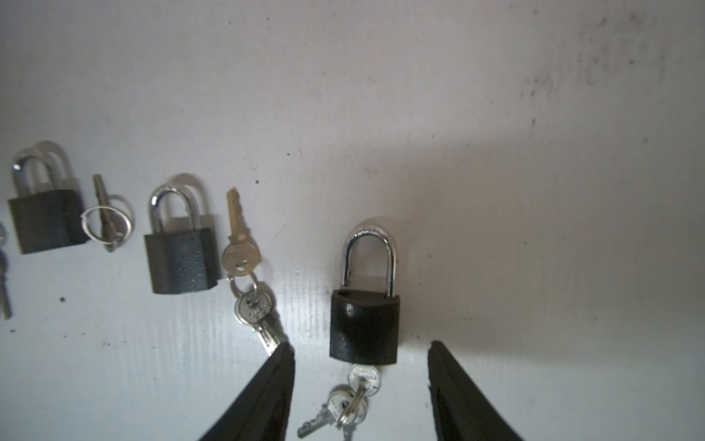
Query: For a vector drawn from the padlock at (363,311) to the silver key at (253,305) in image coordinates, does its horizontal component point left or right?
Result: left
Query: If this photo were printed on clear film and viewed from the front, would the shackle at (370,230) be on the left or right of the silver key at (253,305)?
Result: right
